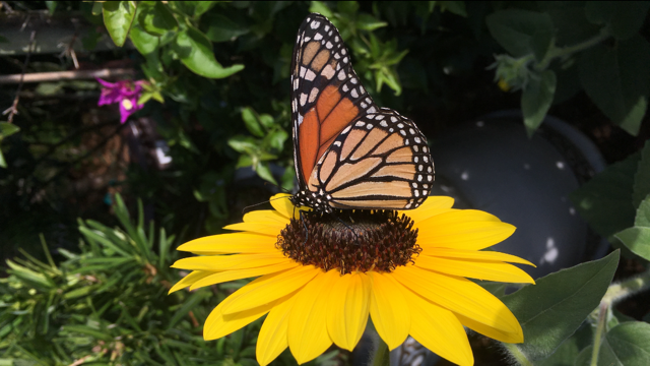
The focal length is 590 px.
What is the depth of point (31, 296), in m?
0.24
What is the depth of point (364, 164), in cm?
20.9
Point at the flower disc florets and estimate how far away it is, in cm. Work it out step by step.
Location: (350, 240)
Edge pixels: (277, 240), (415, 240)
Span in the image = 415 − 277 = 138 px
Real span ≈ 4.1 cm
Distance from the camera = focal length × real span / span in the image = 590 × 4.1 / 138 = 17.5 cm
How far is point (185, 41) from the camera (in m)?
0.23
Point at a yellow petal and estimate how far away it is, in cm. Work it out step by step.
Location: (458, 297)
Edge pixels: (395, 269), (519, 325)
Span in the image = √((519 − 395)² + (325 − 269)²) = 136 px
Real span ≈ 3.4 cm
Distance from the camera = focal length × real span / span in the image = 590 × 3.4 / 136 = 14.8 cm
